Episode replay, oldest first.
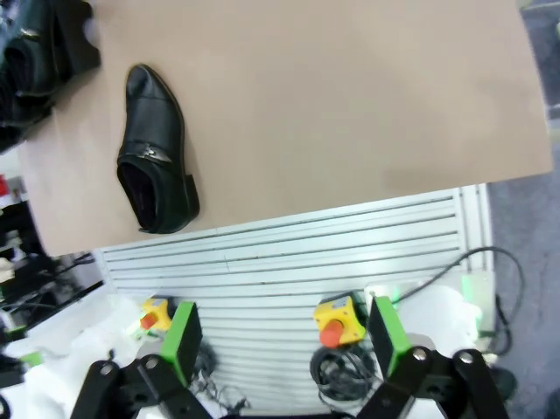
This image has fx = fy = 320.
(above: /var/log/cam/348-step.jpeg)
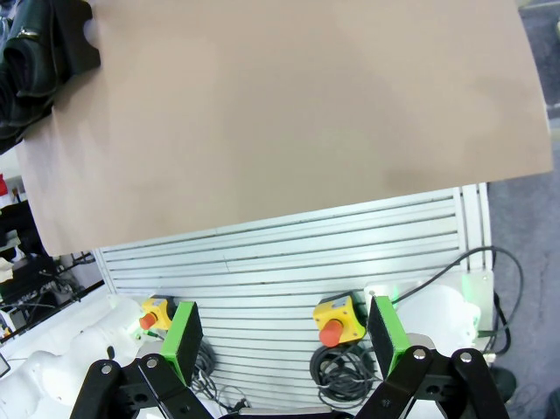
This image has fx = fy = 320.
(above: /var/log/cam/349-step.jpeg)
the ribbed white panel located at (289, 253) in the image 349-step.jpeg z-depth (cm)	62.0
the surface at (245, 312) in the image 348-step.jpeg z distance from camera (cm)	71.7
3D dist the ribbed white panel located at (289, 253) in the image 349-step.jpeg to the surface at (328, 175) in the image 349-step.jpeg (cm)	25.7
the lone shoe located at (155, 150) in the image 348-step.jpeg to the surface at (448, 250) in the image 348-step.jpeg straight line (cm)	49.7
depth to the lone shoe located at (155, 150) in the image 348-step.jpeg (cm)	41.9
